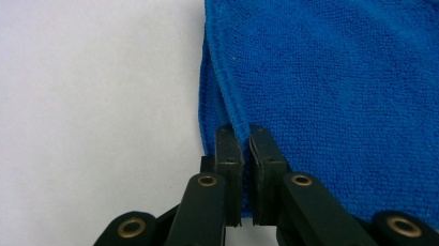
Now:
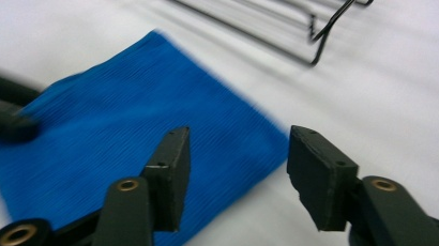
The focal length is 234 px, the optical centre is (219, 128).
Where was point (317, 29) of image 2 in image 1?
out of view
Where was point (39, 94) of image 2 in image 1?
moved
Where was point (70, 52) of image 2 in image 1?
out of view
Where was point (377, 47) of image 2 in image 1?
out of view
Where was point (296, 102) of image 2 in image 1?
out of view
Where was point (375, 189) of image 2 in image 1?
on the gripper
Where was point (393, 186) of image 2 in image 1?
on the gripper
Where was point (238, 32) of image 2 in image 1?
out of view
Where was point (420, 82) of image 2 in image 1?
out of view
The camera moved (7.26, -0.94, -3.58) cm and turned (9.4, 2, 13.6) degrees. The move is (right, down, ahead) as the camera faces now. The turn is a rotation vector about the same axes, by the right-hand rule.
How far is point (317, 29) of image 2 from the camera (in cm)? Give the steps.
Match in image 1: out of view, so can't triangulate
Depth ≈ 22.3 cm
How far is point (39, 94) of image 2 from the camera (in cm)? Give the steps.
Match in image 1: it moved, so can't triangulate
Depth ≈ 17.7 cm
